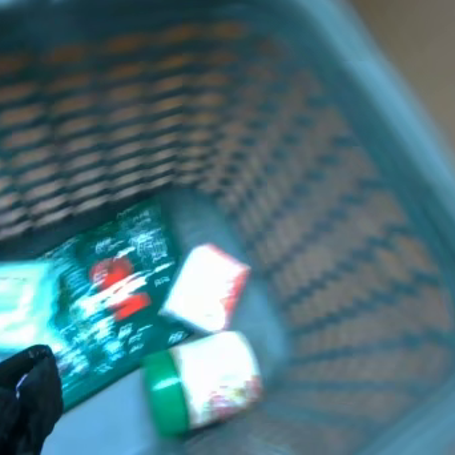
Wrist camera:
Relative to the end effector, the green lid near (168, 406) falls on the left.
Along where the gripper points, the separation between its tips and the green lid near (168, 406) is 16 centimetres.
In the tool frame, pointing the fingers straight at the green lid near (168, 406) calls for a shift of 8 centimetres to the left and 20 centimetres down.
